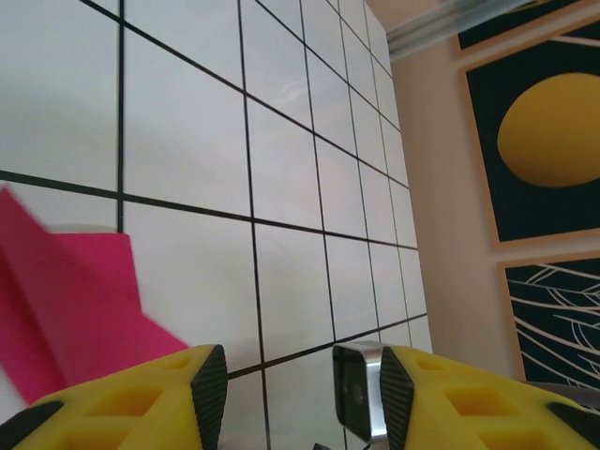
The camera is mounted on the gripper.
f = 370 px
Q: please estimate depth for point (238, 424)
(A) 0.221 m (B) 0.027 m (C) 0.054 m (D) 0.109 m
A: A
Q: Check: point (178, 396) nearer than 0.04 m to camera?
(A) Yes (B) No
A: B
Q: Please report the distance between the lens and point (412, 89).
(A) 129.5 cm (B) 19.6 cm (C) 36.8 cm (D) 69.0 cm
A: D
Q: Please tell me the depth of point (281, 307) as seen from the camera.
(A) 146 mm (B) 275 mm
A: B
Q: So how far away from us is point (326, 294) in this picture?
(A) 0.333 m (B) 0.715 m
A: A
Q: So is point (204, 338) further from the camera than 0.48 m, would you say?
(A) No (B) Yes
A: A
